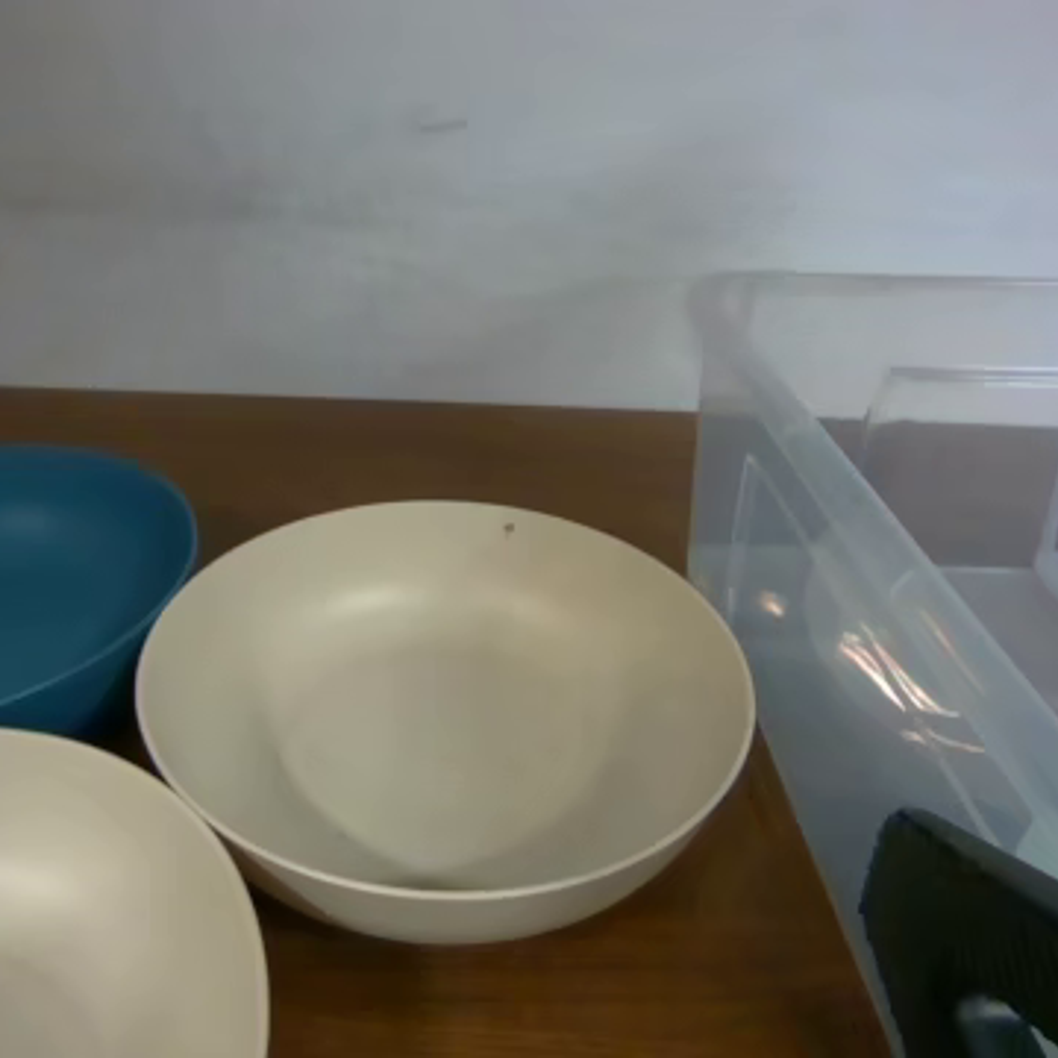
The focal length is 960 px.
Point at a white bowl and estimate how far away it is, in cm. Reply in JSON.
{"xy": [451, 689], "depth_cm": 37.3}
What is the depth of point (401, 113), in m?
0.54
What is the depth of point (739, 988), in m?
0.27
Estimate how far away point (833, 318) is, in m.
0.35
